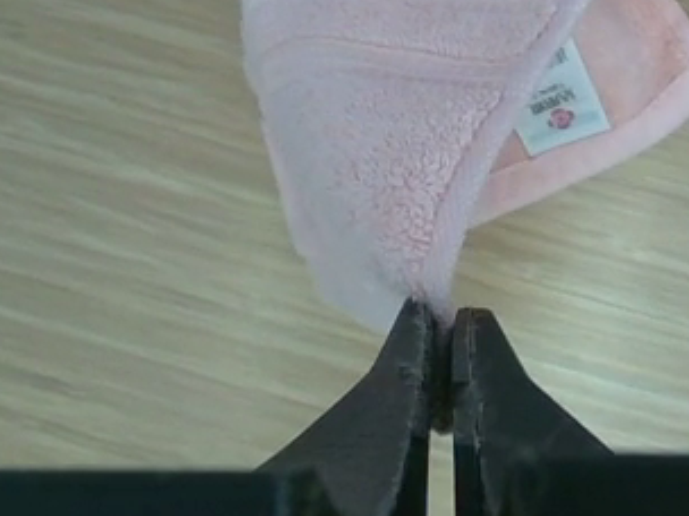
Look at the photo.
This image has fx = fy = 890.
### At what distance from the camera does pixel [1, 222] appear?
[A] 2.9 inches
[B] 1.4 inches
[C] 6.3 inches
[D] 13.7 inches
D

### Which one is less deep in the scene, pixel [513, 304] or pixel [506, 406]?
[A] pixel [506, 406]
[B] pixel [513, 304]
A

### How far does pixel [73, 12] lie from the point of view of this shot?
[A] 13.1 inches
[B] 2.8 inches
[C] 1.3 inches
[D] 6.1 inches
A

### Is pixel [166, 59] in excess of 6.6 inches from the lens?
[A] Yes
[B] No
A

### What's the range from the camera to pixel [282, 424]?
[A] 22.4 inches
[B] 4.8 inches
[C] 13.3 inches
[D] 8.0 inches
C

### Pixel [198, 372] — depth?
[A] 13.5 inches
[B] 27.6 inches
A

